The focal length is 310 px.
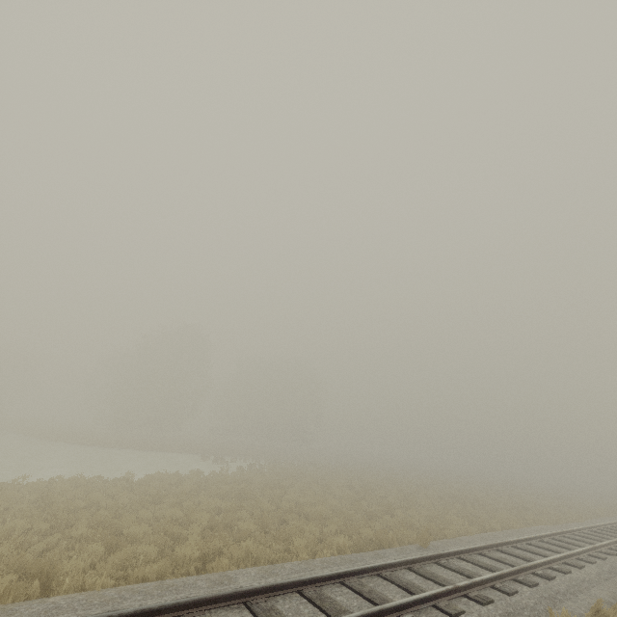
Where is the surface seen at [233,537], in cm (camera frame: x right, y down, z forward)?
(-256, 786, 1059)

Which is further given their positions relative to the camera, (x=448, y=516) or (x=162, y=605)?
(x=448, y=516)

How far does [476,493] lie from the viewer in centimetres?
2670

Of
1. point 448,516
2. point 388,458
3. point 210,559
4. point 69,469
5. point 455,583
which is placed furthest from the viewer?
point 388,458

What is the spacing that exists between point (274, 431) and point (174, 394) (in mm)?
20884

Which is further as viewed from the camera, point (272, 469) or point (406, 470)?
point (406, 470)

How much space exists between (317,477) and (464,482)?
2168cm

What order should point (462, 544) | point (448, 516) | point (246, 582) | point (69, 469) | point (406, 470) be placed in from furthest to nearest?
point (406, 470) → point (69, 469) → point (448, 516) → point (462, 544) → point (246, 582)

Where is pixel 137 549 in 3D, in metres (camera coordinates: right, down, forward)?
(-4.74, 6.68, 8.54)

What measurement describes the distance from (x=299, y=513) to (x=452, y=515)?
26.6 feet

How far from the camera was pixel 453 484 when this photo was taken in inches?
1226

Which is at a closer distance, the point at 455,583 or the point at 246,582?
the point at 246,582

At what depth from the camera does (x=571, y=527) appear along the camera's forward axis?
16312mm

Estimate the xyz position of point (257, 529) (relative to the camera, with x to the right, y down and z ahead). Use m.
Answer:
(-1.87, 8.19, 11.41)

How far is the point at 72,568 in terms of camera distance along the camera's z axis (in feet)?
22.6

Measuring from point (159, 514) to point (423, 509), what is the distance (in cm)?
1472

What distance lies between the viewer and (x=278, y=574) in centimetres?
758

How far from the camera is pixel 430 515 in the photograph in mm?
15875

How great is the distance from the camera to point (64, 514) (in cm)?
1041
